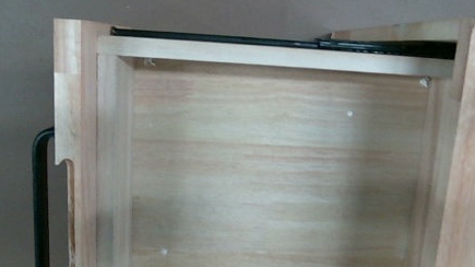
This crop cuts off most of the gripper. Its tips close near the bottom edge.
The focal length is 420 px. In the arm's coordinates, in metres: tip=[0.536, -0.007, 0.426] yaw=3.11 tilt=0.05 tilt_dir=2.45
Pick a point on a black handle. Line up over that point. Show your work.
Black handle: pixel (43, 207)
Going straight down, the gripper lands at: (211, 137)
Error right in the image: about -0.131 m
Error up in the image: about -0.042 m
Image right, in the arm's axes = (cos(yaw), sin(yaw)) = (cos(3.11), sin(3.11)) = (-1.000, 0.032)
Image up, in the arm's axes = (-sin(yaw), cos(yaw)) = (-0.032, -1.000)
Move = error right * image right + error up * image up = -0.131 * (-1.000, 0.032) + (-0.042) * (-0.032, -1.000) = (0.132, 0.038) m
New position = tip + move = (0.536, -0.007) + (0.132, 0.038) = (0.668, 0.031) m
Length of the move = sqrt(0.132^2 + 0.038^2) = 0.137 m
Lined up to begin with (within 0.02 m)? 0.137 >= 0.02, so no
